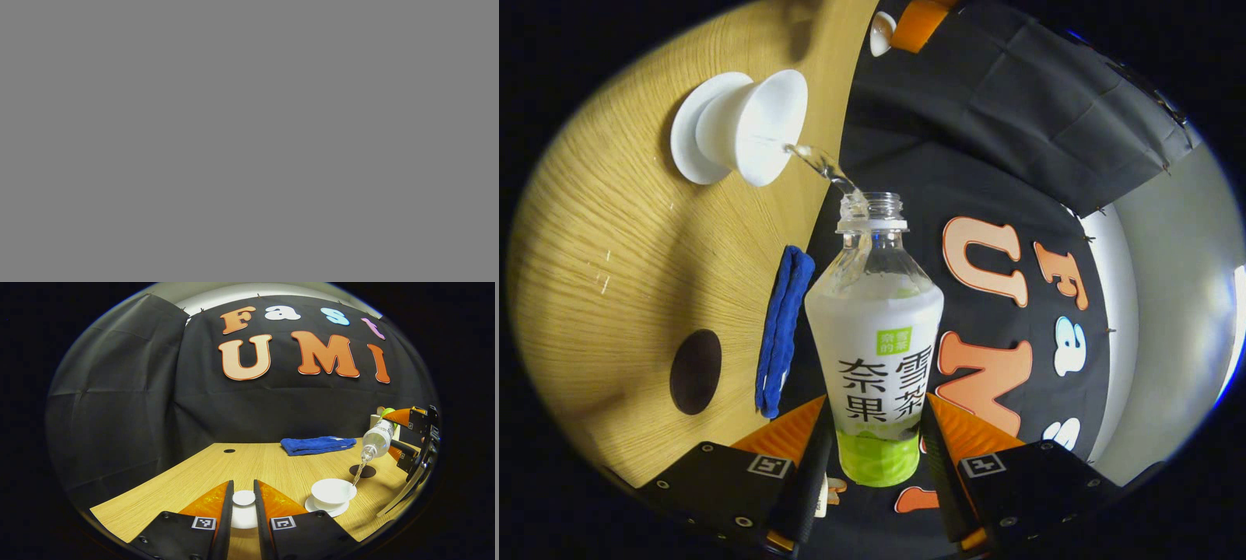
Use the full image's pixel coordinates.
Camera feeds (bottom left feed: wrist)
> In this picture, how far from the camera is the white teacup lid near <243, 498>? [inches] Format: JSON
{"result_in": 4.0}
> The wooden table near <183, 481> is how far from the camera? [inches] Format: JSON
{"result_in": 12.1}
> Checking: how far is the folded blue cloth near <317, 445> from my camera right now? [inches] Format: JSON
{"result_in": 20.9}
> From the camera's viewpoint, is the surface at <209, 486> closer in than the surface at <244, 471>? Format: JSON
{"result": true}
